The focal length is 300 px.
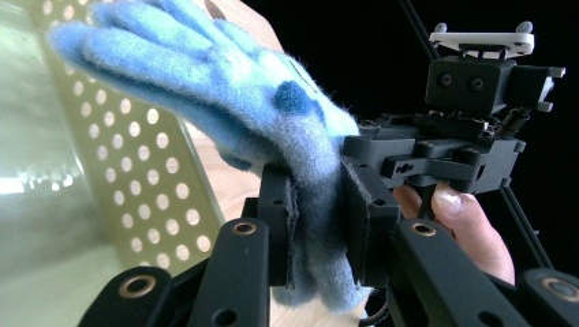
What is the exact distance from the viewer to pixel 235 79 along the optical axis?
0.278ft

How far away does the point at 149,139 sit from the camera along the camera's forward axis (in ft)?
0.546

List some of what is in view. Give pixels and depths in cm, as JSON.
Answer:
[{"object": "basket wall", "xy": [137, 177], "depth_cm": 17.1}, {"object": "blue glove", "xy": [226, 89], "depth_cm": 8.4}]

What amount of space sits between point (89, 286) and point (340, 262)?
154mm

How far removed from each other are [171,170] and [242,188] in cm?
16.4

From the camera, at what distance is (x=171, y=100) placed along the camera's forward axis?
90 mm

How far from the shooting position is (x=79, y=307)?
15.7 centimetres

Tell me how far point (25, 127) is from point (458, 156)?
237 millimetres

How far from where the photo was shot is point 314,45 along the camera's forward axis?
1176 millimetres

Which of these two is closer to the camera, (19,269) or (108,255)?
(19,269)

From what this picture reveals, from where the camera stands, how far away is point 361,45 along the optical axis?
3.620 ft

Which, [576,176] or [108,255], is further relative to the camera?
[576,176]

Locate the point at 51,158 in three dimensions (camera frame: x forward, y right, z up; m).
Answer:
(0.175, -0.142, 0.003)

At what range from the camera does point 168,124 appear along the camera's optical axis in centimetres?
16.1

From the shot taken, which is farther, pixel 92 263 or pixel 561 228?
pixel 561 228

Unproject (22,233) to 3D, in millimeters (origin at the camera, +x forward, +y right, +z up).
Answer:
(150, -136, -36)

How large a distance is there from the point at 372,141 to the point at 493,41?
13.2 cm

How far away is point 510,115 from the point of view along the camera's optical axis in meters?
0.188
